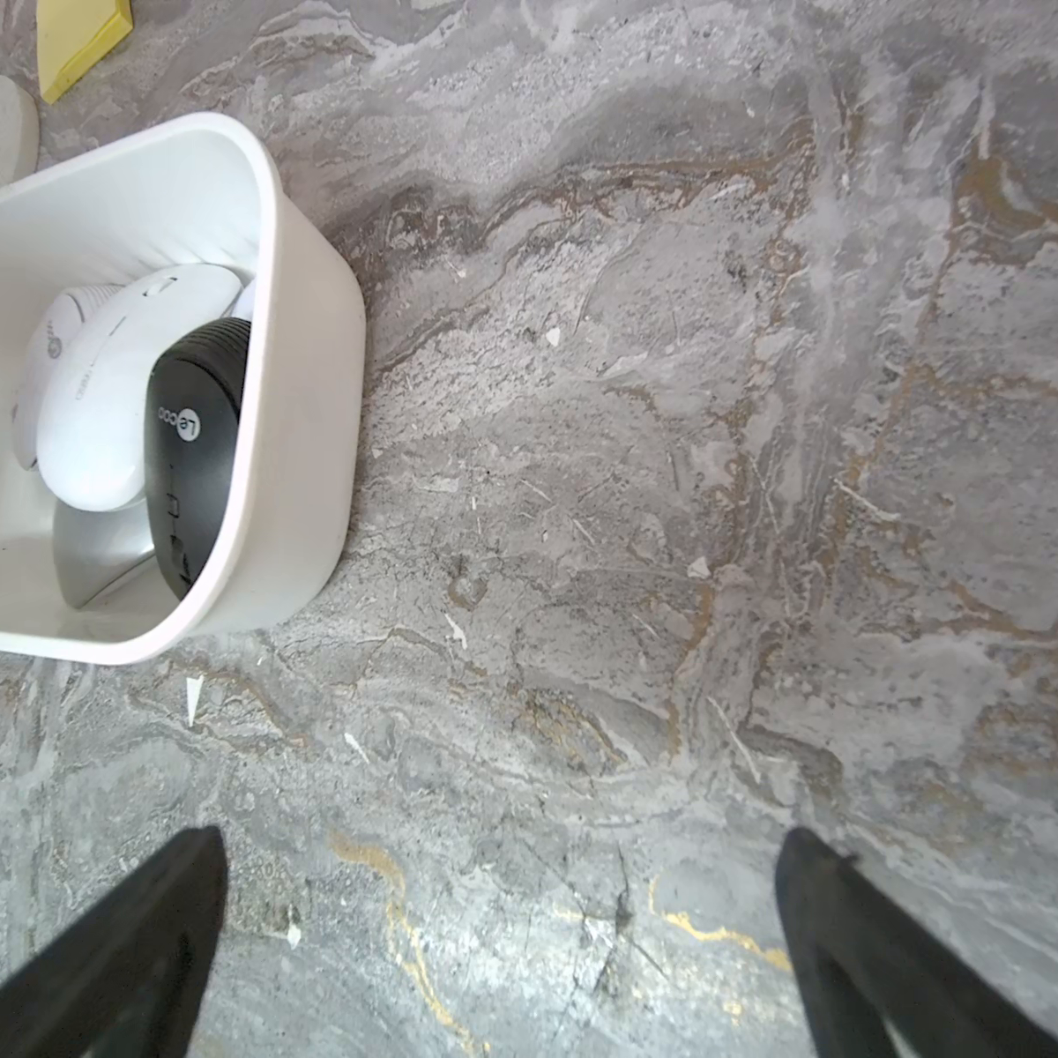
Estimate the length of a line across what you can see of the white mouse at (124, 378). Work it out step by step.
Real span ≈ 10.2 cm
Edge pixels: (64, 503), (179, 265)
Apparent span = √((179 − 64)² + (503 − 265)²) = 264 px
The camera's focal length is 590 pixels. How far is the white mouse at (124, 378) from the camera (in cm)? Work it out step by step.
Depth = focal length × real span ÷ apparent span = 590 × 10.2 ÷ 264 = 22.8 cm
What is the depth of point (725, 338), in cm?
18.0
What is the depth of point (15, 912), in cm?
27.1
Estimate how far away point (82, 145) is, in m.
0.349
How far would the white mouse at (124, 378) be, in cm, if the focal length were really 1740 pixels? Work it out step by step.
Depth = focal length × real span ÷ apparent span = 1740 × 10.2 ÷ 264 = 67.2 cm
